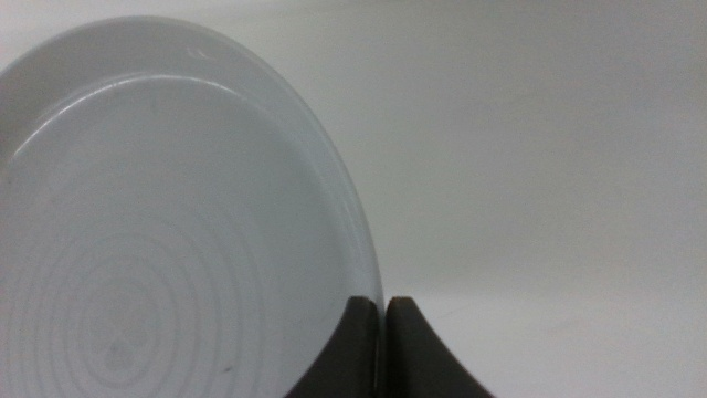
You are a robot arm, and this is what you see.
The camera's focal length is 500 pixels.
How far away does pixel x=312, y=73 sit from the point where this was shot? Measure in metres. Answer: 0.310
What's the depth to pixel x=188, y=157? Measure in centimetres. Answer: 16.2
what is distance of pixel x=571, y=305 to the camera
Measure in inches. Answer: 9.3
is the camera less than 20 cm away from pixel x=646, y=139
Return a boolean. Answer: False
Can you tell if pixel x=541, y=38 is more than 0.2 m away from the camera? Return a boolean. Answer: True
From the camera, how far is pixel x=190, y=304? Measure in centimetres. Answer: 15.4
